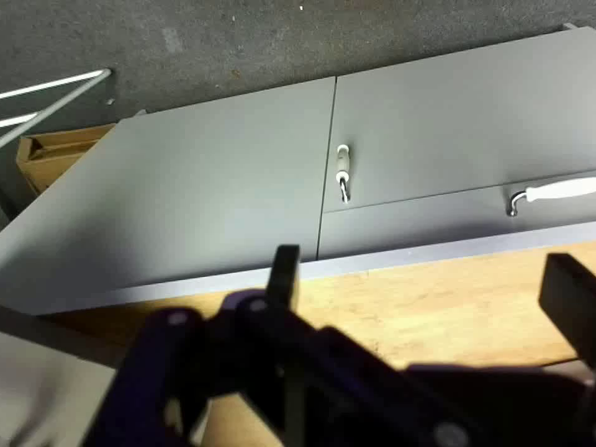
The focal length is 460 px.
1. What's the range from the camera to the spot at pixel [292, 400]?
Close to 0.098 m.
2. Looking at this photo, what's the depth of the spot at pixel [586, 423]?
The depth is 0.069 m.
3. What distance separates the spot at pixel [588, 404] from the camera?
I'd estimate 0.073 m.
